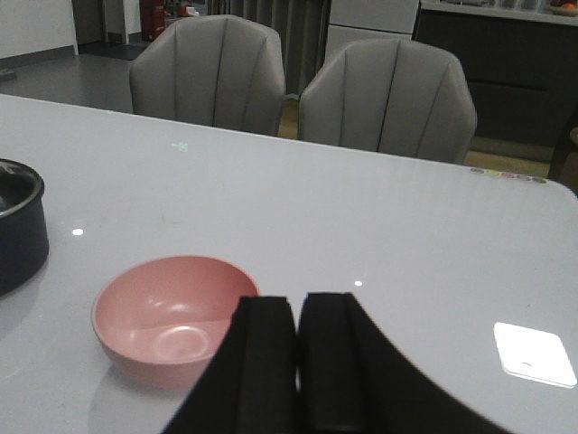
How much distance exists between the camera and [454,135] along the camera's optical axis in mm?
1156

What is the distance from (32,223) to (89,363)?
0.484ft

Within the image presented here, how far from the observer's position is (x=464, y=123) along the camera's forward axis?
113.4 cm

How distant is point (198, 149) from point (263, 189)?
19.4cm

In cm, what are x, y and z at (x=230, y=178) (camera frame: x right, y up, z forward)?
(-9.0, 4.6, 72.4)

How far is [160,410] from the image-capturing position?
33.9cm

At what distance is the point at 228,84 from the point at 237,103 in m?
0.065

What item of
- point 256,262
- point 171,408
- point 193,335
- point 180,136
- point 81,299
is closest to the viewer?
point 171,408

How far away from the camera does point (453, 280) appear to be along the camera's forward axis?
529 mm

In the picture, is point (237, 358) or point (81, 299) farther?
point (81, 299)

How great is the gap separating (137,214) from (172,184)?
0.102 m

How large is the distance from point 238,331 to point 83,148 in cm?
76.8

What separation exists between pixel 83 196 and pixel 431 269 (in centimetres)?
47.5

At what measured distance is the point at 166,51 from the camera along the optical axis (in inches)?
52.52

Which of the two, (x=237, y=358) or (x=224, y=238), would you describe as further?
(x=224, y=238)

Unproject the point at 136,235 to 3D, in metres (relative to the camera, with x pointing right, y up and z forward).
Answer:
(-0.185, -0.036, 0.551)

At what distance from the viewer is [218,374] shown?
8.3 centimetres

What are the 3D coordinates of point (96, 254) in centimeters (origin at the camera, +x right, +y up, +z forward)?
(-21.5, -5.4, 50.6)

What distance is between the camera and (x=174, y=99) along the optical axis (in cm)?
138.6

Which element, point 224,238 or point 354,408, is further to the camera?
point 224,238

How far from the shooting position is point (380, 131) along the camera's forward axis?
4.243 feet

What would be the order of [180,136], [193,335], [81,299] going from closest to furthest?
1. [193,335]
2. [81,299]
3. [180,136]

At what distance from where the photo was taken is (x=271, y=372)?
0.085 meters
